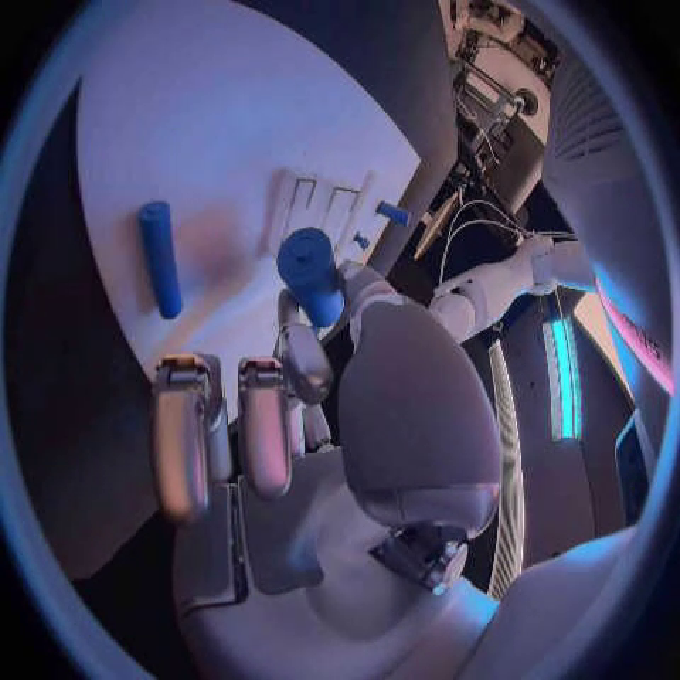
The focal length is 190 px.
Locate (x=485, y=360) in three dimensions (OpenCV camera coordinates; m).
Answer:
(2.223, 0.264, 2.317)

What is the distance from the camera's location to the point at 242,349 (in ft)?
0.65

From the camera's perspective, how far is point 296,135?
0.09 m

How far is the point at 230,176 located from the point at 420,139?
278 mm

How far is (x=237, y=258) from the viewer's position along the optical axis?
0.12 meters

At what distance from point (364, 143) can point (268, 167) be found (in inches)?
4.06

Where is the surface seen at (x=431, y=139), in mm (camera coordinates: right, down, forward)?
(164, -273, 234)

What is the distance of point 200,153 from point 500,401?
298.3cm

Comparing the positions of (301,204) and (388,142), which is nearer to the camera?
(301,204)

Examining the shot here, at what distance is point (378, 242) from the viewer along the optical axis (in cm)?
38.3

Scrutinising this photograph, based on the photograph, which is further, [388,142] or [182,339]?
[388,142]

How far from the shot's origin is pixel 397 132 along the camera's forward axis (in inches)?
6.33

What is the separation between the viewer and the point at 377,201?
0.23m

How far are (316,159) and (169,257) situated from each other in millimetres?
112

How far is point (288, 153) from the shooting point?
9.7 centimetres

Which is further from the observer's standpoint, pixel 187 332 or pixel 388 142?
pixel 388 142

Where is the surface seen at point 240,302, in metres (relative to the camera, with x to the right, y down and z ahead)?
(-0.083, -0.025, 0.152)

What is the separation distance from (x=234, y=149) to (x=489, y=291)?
443mm

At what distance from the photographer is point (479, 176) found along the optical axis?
0.48 meters

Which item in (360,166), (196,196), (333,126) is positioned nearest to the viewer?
(196,196)

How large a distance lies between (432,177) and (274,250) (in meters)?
0.47

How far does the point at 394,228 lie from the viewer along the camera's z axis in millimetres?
415

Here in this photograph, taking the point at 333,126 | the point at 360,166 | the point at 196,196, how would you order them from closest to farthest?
1. the point at 196,196
2. the point at 333,126
3. the point at 360,166
